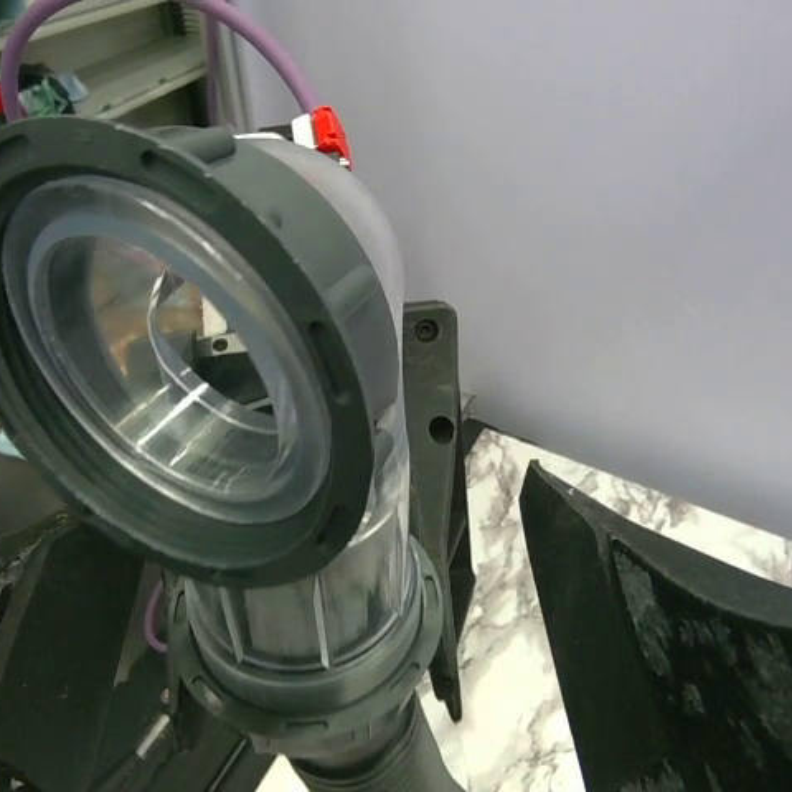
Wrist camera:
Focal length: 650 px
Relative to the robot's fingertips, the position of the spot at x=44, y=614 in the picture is lower.
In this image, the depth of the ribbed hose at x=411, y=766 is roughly 0.188 m.
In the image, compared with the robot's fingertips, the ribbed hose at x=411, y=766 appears lower.
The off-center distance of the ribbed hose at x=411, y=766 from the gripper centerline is 0.020 m right.
